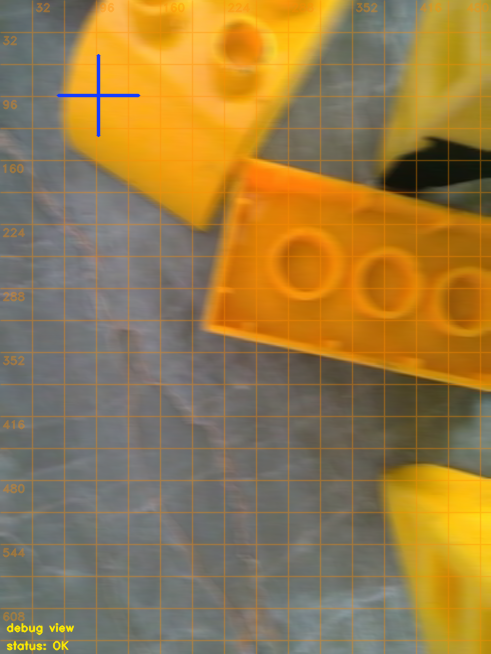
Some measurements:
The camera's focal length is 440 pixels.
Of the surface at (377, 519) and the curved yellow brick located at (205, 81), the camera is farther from the surface at (377, 519).
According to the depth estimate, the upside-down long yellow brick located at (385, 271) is 0.084 m from the camera.
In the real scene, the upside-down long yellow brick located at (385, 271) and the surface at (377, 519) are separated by 0.053 m, point to point.
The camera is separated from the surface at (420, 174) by 0.083 m.
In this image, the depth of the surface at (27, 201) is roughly 0.089 m.
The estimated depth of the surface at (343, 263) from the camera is 0.083 m.
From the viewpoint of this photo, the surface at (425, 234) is 0.084 m away.
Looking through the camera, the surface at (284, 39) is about 0.073 m away.
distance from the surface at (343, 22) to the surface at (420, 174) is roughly 0.039 m
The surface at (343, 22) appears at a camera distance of 0.094 m.
